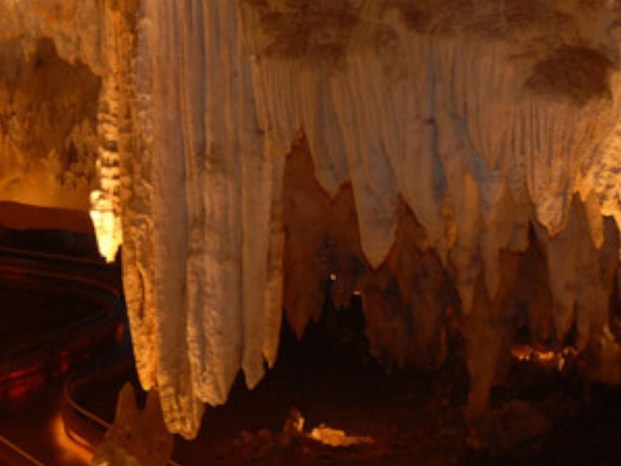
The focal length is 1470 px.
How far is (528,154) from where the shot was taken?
5923mm

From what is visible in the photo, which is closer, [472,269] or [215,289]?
[215,289]

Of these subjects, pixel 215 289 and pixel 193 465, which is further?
pixel 193 465

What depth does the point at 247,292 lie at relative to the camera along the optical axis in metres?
6.44

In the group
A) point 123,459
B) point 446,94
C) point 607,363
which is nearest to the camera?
point 446,94

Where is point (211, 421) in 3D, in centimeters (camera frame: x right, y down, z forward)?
(-105, 199, 1540)

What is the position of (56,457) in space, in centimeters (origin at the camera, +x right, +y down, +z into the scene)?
(-259, 228, 1482)

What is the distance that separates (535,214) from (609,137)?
617mm

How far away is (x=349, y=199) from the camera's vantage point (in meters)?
11.4

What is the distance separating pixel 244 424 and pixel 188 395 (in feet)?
28.9

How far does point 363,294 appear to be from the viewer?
14992mm

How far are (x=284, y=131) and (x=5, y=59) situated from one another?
12.7 feet

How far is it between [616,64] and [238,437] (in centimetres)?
961

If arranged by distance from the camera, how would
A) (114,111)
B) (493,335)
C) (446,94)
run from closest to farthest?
(446,94)
(114,111)
(493,335)

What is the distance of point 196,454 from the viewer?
14.5 m

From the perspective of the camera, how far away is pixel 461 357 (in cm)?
1580

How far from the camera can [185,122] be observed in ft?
20.5

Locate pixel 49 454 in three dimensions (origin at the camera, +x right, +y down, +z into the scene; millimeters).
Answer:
(-2673, 2263, 14899)

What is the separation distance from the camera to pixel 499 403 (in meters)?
14.5

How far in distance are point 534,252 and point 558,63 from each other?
23.2 ft

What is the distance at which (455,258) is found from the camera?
763cm

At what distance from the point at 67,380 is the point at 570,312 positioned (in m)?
9.30

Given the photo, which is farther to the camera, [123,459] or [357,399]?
[357,399]
